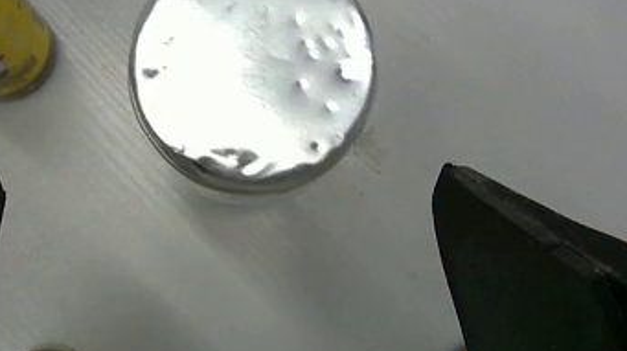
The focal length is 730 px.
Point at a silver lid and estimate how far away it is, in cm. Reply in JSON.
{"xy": [252, 45], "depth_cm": 16.5}
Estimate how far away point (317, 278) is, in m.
0.296
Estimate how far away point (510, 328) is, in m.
0.109
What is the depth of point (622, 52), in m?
0.320
